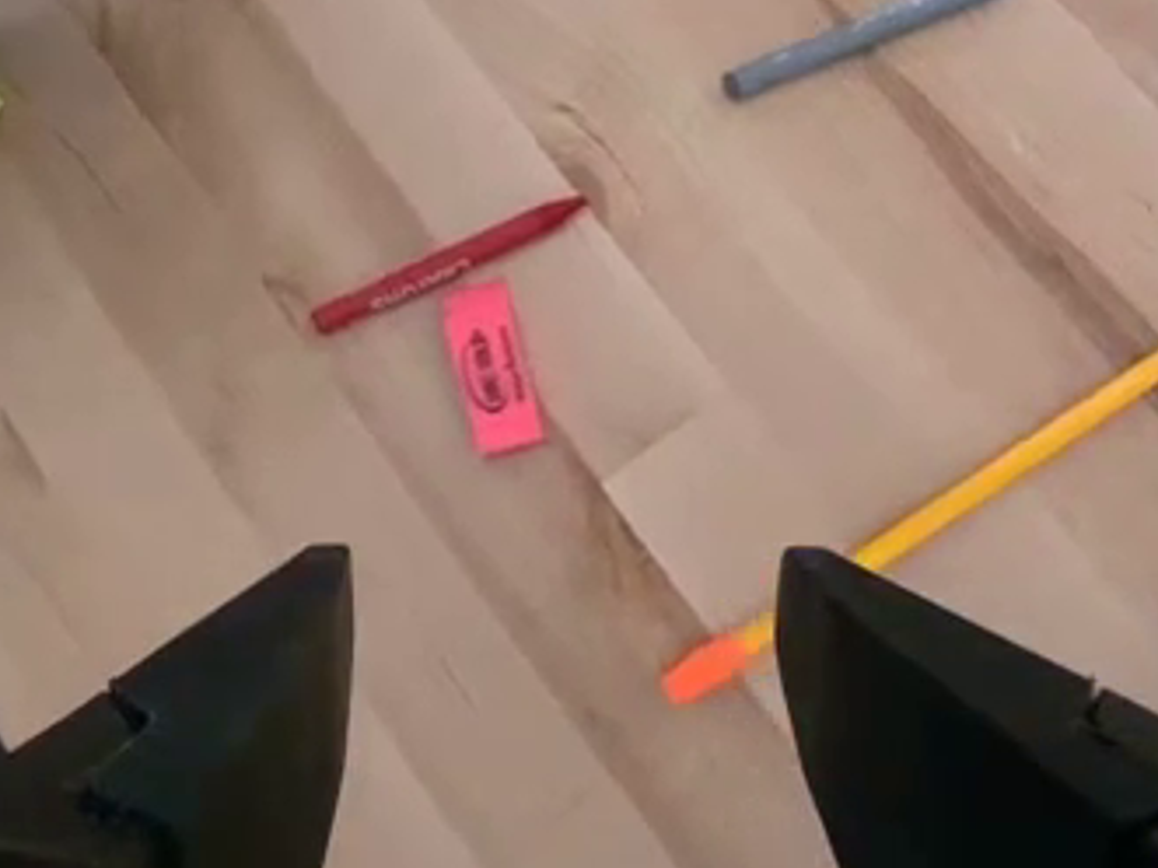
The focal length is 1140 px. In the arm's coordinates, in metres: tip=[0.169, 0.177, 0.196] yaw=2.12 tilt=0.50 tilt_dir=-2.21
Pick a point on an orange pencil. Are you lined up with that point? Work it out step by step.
Orange pencil: at (942, 509)
Where the gripper would land: (660, 540)
Error right in the picture ≈ 0.074 m
Error up in the picture ≈ 0.008 m
Picture right, in the arm's axes = (cos(yaw), sin(yaw)) = (cos(2.12), sin(2.12)) = (-0.522, 0.853)
Picture up, in the arm's axes = (-sin(yaw), cos(yaw)) = (-0.853, -0.522)
Move = error right × picture right + error up × picture up = 0.074 × (-0.522, 0.853) + 0.008 × (-0.853, -0.522) = (-0.045, 0.059) m
New position = tip + move = (0.169, 0.177) + (-0.045, 0.059) = (0.124, 0.236) m
Length of the move = √((-0.045)² + 0.059²) = 0.074 m
Lined up (within 0.02 m)? 0.074 ≥ 0.02, so no
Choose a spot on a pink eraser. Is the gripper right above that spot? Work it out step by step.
Pink eraser: at (495, 362)
Where the gripper would land: (660, 540)
Error right in the picture ≈ -0.046 m
Error up in the picture ≈ 0.051 m
Picture right, in the arm's axes = (cos(yaw), sin(yaw)) = (cos(2.12), sin(2.12)) = (-0.522, 0.853)
Picture up, in the arm's axes = (-sin(yaw), cos(yaw)) = (-0.853, -0.522)
Move = error right × picture right + error up × picture up = -0.046 × (-0.522, 0.853) + 0.051 × (-0.853, -0.522) = (-0.019, -0.066) m
New position = tip + move = (0.169, 0.177) + (-0.019, -0.066) = (0.150, 0.111) m
Length of the move = √((-0.019)² + (-0.066)²) = 0.069 m
Lined up (within 0.02 m)? 0.069 ≥ 0.02, so no
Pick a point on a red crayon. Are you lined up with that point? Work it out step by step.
Red crayon: at (449, 267)
Where the gripper would land: (660, 540)
Error right in the picture ≈ -0.061 m
Error up in the picture ≈ 0.079 m
Picture right, in the arm's axes = (cos(yaw), sin(yaw)) = (cos(2.12), sin(2.12)) = (-0.522, 0.853)
Picture up, in the arm's axes = (-sin(yaw), cos(yaw)) = (-0.853, -0.522)
Move = error right × picture right + error up × picture up = -0.061 × (-0.522, 0.853) + 0.079 × (-0.853, -0.522) = (-0.036, -0.093) m
New position = tip + move = (0.169, 0.177) + (-0.036, -0.093) = (0.133, 0.084) m
Length of the move = √((-0.036)² + (-0.093)²) = 0.100 m
Lined up (within 0.02 m)? 0.100 ≥ 0.02, so no
